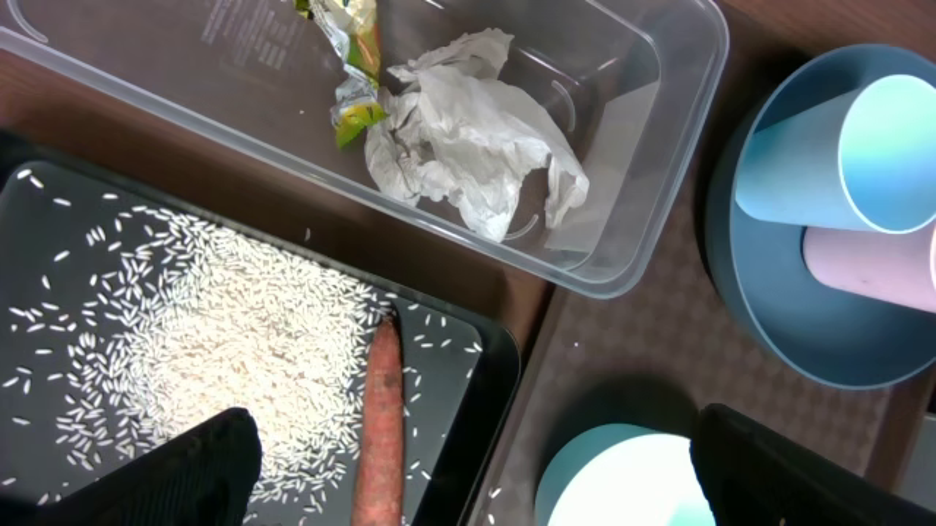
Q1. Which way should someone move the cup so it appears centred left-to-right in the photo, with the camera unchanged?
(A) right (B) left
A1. (B)

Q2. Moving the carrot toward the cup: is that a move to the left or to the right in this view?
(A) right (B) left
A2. (A)

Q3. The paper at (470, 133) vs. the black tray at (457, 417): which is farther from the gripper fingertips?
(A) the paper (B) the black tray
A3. (B)

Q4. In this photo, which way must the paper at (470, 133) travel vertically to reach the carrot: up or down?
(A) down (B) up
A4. (A)

